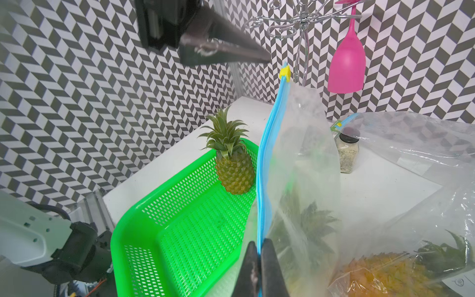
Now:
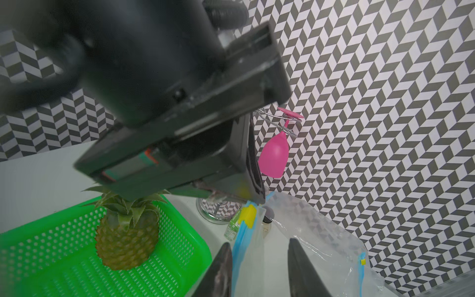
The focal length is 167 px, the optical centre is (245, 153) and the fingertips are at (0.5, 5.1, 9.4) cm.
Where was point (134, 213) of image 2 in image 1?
[228, 147]
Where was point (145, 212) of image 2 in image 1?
[236, 146]
